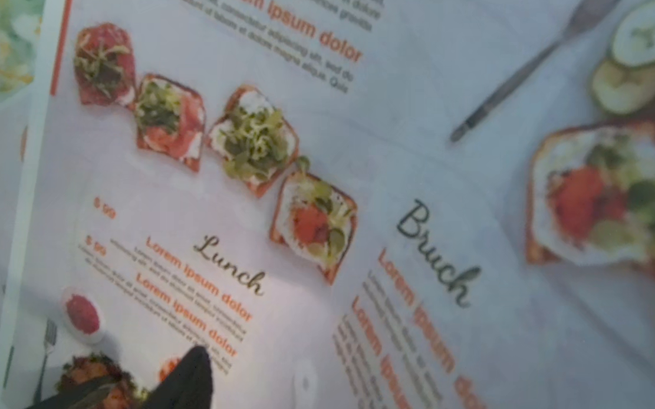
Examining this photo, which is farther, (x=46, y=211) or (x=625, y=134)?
(x=46, y=211)

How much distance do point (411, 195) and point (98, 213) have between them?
0.105 m

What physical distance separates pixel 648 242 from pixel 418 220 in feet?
0.152

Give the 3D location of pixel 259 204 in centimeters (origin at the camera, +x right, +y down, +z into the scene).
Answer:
(-1.9, -0.1, 11.2)

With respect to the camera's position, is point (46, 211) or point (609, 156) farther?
point (46, 211)

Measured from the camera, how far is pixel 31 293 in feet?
0.529

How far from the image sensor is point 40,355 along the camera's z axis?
0.170 metres

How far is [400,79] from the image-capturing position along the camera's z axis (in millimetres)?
88

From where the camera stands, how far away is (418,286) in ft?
0.338

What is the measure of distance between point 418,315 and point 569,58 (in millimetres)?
66

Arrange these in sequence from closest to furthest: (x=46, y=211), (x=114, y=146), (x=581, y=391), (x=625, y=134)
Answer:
(x=625, y=134) → (x=581, y=391) → (x=114, y=146) → (x=46, y=211)

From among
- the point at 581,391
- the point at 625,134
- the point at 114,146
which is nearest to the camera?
the point at 625,134

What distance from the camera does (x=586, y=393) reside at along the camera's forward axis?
0.097m

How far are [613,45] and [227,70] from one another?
0.087 m

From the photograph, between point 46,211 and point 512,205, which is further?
point 46,211

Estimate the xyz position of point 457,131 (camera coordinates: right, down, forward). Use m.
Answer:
(0.030, -0.016, 0.087)

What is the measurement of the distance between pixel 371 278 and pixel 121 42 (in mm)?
95

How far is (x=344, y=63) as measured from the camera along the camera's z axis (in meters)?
0.091

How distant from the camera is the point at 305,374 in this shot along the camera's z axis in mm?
125

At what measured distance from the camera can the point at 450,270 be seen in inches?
3.88

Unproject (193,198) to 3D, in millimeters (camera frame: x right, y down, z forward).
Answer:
(-40, -2, 119)

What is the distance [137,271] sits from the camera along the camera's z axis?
0.449ft

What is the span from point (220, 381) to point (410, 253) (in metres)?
0.079
